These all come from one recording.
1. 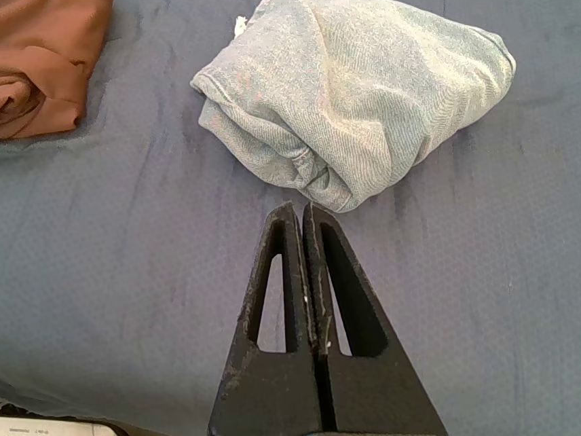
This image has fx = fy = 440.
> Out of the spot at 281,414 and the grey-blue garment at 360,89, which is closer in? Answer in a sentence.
Between the grey-blue garment at 360,89 and the spot at 281,414, the nearer to the camera turns out to be the spot at 281,414.
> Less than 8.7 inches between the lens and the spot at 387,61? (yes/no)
No
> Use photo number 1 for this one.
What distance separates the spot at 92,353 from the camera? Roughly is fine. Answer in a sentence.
The spot at 92,353 sits 13 inches from the camera.
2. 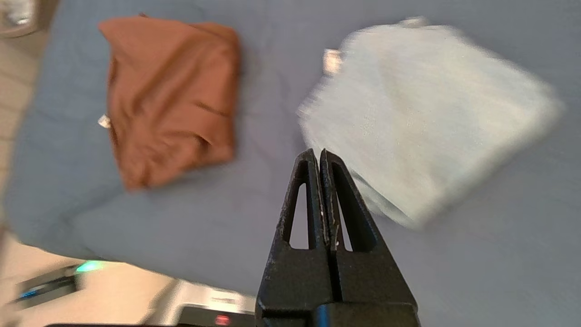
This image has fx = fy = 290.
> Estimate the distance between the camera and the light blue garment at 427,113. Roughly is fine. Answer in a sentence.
The distance from the camera to the light blue garment at 427,113 is 13 inches.
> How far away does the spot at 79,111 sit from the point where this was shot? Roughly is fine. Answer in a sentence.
From where the picture was taken, the spot at 79,111 is about 22 inches away.
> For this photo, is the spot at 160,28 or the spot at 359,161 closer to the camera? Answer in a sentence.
Looking at the spot at 160,28 and the spot at 359,161, what sits nearer the lens is the spot at 359,161.
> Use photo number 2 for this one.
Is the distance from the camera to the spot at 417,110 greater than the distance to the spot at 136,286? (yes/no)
No
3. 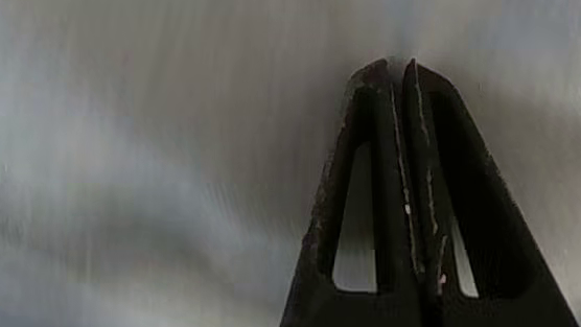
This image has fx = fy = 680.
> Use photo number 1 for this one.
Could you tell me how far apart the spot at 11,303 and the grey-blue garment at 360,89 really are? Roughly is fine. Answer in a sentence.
As the crow flies, the spot at 11,303 to the grey-blue garment at 360,89 is 13 inches.
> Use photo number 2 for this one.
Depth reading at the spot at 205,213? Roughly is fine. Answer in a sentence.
In camera coordinates, the spot at 205,213 has a depth of 18 inches.
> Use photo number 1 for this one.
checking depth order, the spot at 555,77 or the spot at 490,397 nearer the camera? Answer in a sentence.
Weighing the spot at 555,77 against the spot at 490,397 for camera distance, the nearer is the spot at 490,397.
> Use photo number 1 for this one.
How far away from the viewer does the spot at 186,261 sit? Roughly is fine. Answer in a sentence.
The spot at 186,261 sits 14 inches from the camera.
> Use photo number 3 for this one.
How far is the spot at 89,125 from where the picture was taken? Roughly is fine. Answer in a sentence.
Looking through the camera, the spot at 89,125 is about 6 inches away.
